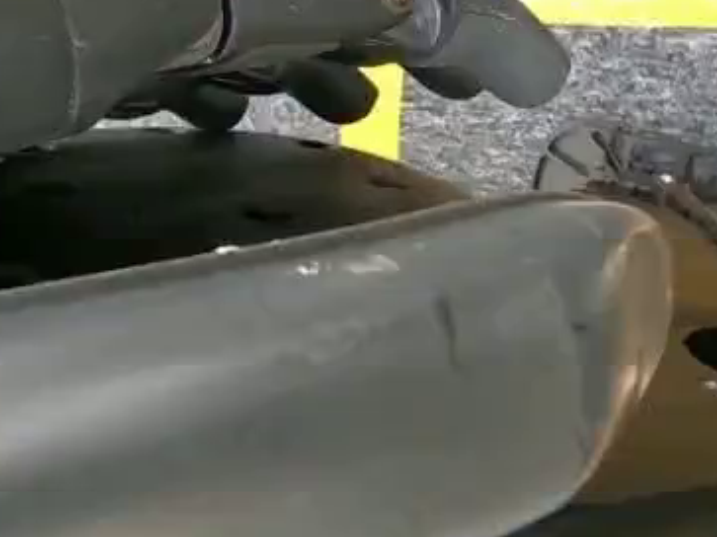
If you stretched a string from the point at (605, 66) straight to the point at (642, 16), how long would it be, in cm? Round it. Use a full sentence.
Measured point to point, the point at (605, 66) and the point at (642, 16) are 4 centimeters apart.
Estimate the camera's range to the point at (579, 117). (in cm) Round it. Use a full sentence.
The distance from the camera to the point at (579, 117) is 59 centimeters.
how far away is the point at (589, 520) from the point at (621, 48)
(in cm) Round it. Use a full sentence.
A straight line from the point at (621, 48) to the point at (589, 520) would be 50 centimeters long.
What's the z-distance of the point at (585, 14) from the camera, in cm? Round it. Use a full sentence.
Seen from the camera, the point at (585, 14) lies at a depth of 58 centimeters.
How far off is the point at (652, 123) from whoever took this picture, in cm? Round it. Use a full sentence.
Measured from the camera, the point at (652, 123) is 57 centimeters away.
